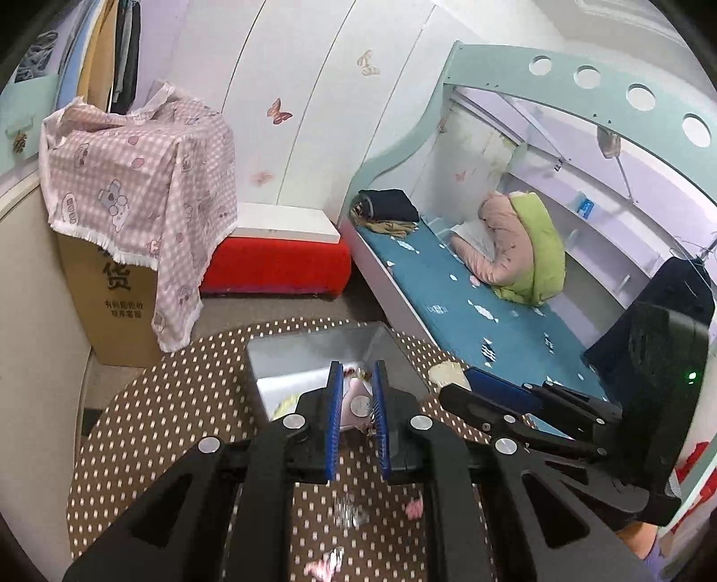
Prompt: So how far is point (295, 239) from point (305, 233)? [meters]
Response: Approximately 0.06 m.

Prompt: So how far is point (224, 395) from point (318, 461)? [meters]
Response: Approximately 0.21 m.

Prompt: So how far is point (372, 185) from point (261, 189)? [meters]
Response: Approximately 0.63 m.

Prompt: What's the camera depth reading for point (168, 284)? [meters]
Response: Approximately 0.54 m.

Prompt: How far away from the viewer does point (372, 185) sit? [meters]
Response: Approximately 1.52 m.

